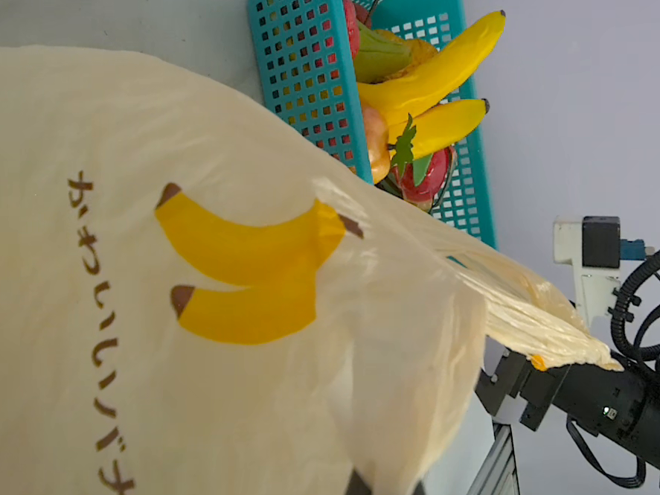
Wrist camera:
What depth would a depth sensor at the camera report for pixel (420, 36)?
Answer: About 528 mm
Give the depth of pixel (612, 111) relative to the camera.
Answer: About 668 mm
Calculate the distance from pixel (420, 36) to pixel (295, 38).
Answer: About 223 mm
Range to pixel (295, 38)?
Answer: About 359 mm
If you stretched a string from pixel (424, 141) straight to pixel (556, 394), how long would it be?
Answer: About 211 mm
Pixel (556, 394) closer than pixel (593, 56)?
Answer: Yes
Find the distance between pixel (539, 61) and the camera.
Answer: About 712 mm
